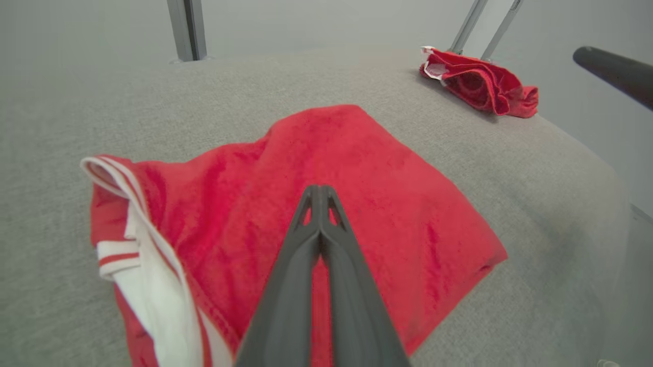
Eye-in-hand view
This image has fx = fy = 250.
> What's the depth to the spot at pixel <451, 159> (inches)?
9.5
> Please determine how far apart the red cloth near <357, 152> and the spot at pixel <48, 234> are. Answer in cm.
17.9
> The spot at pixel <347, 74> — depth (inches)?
12.4
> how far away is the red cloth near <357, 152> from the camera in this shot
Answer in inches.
6.6
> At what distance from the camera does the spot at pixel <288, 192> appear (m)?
0.131
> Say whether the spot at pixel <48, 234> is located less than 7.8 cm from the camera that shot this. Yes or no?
No.
